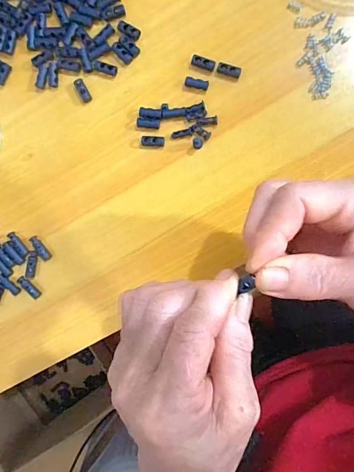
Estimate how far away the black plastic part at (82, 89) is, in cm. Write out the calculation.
Edges: (76, 79), (88, 103)
Actual span: about 2.2 cm
Span in pixels = sqrt((88 - 76)^2 + (103 - 79)^2) = 27 px
Focal length: about 370 px
Distance from the camera = focal length * actual span / span in pixels = 370 * 2.2 / 27 = 30.1 cm
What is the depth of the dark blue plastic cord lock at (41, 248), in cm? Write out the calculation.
Edges: (31, 237), (48, 260)
Actual span: about 2.5 cm
Span in pixels = sqrt((48 - 31)^2 + (260 - 237)^2) = 29 px
Distance from the camera = focal length * actual span / span in pixels = 370 * 2.5 / 29 = 31.9 cm
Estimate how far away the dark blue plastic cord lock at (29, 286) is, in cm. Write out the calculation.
Edges: (19, 277), (39, 297)
Actual span: about 2.5 cm
Span in pixels = sqrt((39 - 19)^2 + (297 - 277)^2) = 28 px
Distance from the camera = focal length * actual span / span in pixels = 370 * 2.5 / 28 = 33.0 cm
